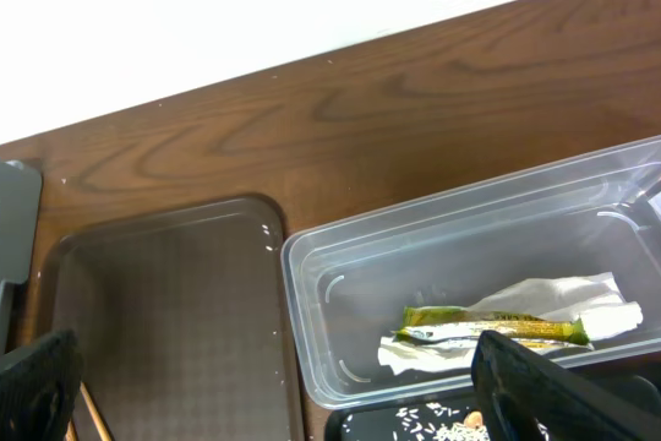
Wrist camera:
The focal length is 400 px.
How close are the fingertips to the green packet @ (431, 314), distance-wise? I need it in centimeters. 28.4 centimeters
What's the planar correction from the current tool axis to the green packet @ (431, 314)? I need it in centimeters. 13.5 centimeters right, 14.4 centimeters down
